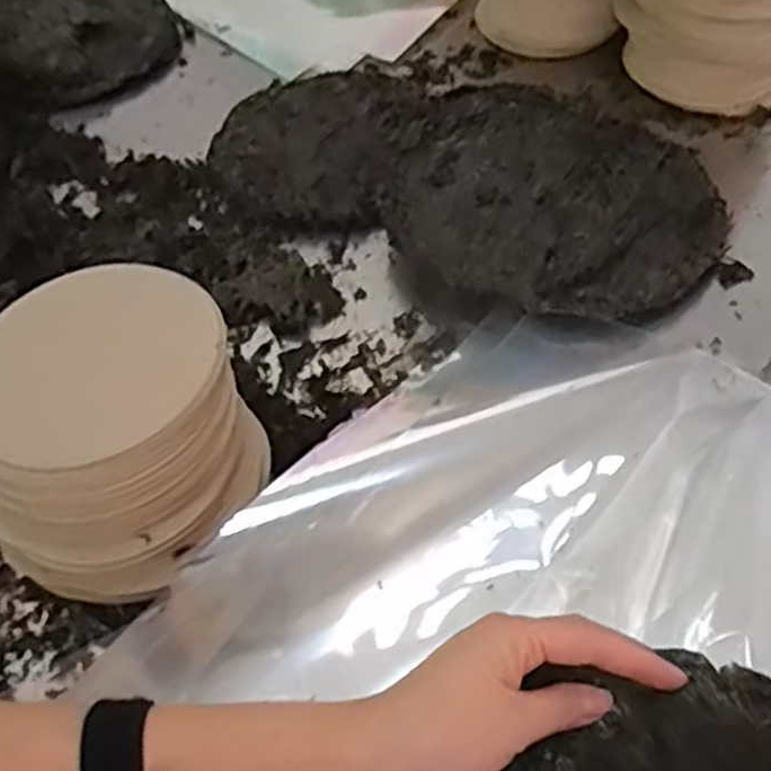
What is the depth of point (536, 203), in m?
0.617
